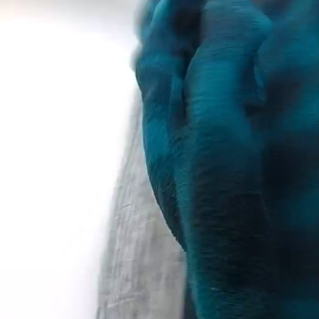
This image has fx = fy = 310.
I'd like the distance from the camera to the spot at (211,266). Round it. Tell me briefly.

Maybe 0.08 meters.

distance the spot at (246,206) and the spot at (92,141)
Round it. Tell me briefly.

Around 0.58 meters.

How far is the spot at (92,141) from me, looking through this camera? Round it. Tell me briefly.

About 0.63 meters.

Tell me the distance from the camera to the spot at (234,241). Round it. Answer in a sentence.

I'd estimate 0.08 meters.

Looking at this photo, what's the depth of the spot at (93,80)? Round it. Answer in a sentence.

That's 0.67 meters.

